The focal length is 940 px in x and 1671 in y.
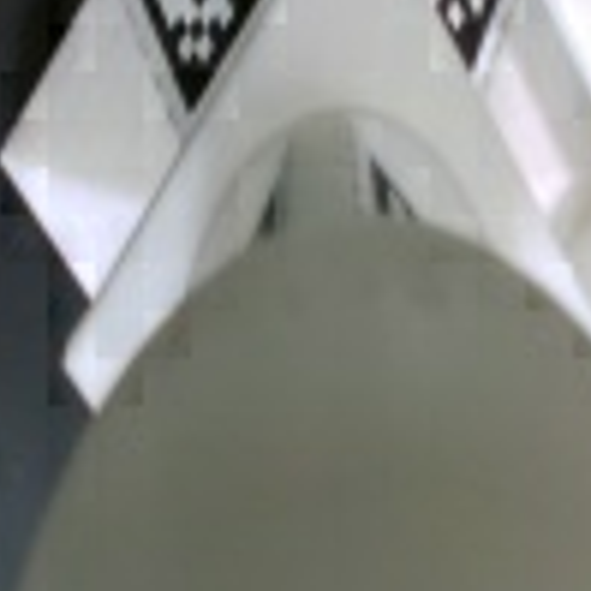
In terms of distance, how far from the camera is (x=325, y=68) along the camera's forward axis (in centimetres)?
12.4

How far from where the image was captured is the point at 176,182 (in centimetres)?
12.7

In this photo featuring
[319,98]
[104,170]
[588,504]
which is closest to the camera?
[588,504]

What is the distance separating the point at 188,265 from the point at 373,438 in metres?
0.07

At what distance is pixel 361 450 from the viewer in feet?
0.21

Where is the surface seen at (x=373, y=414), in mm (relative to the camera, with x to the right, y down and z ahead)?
(5, 5, 65)

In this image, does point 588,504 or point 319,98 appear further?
point 319,98

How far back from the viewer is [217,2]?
0.17m

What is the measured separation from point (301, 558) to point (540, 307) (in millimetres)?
20

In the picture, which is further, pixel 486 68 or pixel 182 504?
pixel 486 68

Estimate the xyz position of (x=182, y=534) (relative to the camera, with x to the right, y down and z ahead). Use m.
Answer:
(-0.008, 0.009, 0.065)

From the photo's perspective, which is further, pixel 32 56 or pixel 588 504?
pixel 32 56

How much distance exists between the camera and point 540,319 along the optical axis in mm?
68

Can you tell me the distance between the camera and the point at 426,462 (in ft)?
0.21

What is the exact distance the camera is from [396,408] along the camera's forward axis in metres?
0.07

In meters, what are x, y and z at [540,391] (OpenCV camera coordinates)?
(0.017, 0.004, 0.066)

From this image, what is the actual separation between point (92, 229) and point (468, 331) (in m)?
0.12

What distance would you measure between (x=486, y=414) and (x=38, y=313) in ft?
0.48

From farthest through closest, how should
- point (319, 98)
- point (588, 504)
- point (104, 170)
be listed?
point (104, 170)
point (319, 98)
point (588, 504)

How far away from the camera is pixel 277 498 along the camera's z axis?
0.211ft

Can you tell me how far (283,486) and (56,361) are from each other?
0.14 meters

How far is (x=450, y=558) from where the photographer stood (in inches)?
2.44
